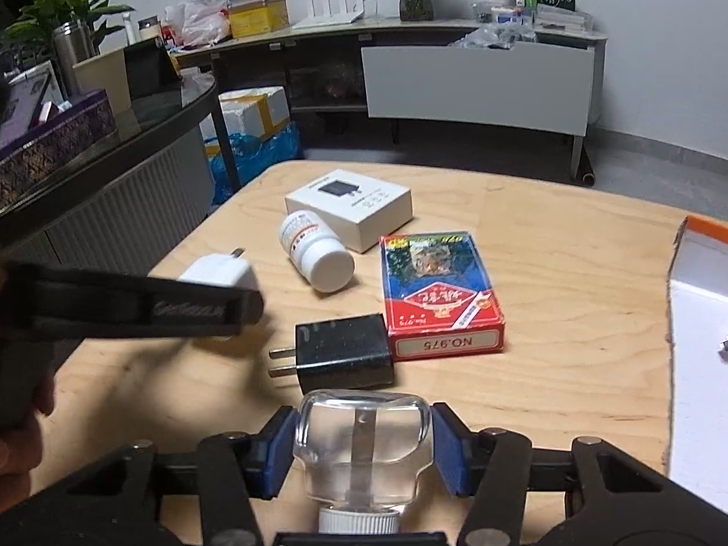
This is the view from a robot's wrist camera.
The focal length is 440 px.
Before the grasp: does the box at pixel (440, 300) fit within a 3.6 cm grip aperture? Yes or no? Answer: No
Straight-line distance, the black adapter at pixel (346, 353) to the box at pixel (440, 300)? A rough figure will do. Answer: 6 cm
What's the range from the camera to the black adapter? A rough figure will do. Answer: 20 cm
